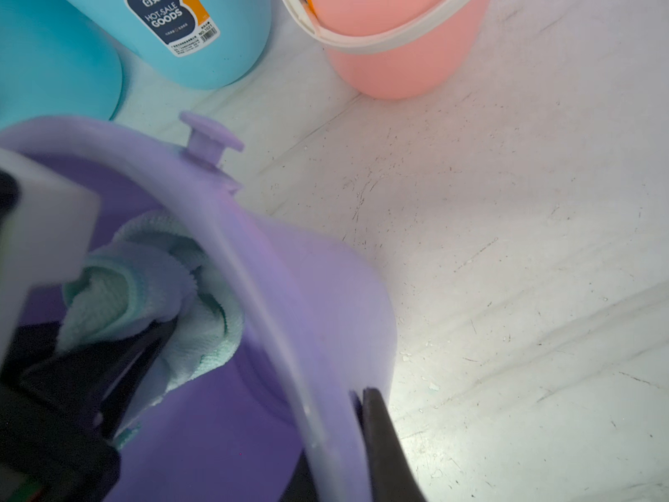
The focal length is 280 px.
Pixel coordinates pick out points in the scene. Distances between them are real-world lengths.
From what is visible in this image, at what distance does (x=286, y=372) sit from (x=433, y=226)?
0.257m

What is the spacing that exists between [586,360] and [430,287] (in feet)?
0.501

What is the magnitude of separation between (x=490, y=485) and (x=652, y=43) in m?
0.437

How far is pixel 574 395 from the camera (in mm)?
250

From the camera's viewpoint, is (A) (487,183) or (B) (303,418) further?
(A) (487,183)

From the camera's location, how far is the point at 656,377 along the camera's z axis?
0.780 feet

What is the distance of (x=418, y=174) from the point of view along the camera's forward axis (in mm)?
295

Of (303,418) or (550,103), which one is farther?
(550,103)

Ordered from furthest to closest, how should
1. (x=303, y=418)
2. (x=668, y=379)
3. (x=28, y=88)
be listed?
(x=28, y=88) → (x=668, y=379) → (x=303, y=418)

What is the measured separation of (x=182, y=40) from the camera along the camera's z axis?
0.294 meters

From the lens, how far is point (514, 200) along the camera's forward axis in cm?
27.3

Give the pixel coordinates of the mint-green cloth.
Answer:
(195, 313)

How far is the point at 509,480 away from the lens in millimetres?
255

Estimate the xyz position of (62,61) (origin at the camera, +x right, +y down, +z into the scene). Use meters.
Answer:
(-0.309, -0.201, 0.333)

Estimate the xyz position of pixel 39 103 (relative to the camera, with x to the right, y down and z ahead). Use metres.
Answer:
(-0.340, -0.159, 0.339)

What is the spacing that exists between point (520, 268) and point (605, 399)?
0.128 metres

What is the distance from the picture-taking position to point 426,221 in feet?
0.949

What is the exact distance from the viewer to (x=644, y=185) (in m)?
0.252
